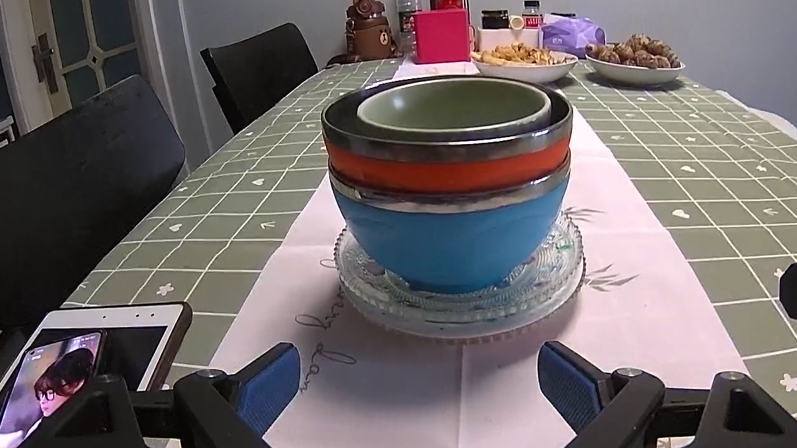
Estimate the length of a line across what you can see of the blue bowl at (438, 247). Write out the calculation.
True size ≈ 9.8 cm
Opposite edges: (355, 236), (553, 222)
Size in the image = sqrt((553 - 355)^2 + (236 - 222)^2) = 198 px
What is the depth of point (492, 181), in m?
0.195
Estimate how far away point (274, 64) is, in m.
0.942
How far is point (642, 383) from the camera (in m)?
0.092
